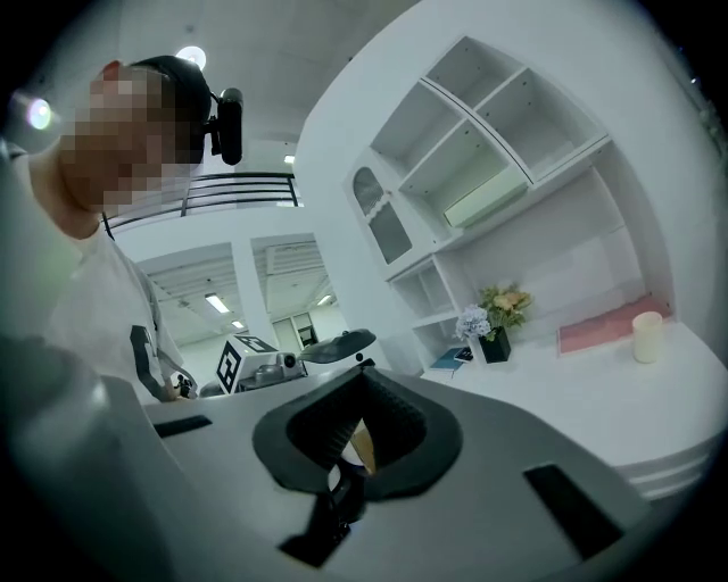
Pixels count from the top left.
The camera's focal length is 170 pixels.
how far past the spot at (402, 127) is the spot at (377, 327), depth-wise Approx. 0.81 m
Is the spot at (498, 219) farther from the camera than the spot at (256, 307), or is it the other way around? The spot at (256, 307)
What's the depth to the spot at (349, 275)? Approx. 1.62 m
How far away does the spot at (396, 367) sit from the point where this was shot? Approx. 1.35 m
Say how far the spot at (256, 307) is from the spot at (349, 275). Approx. 0.95 m
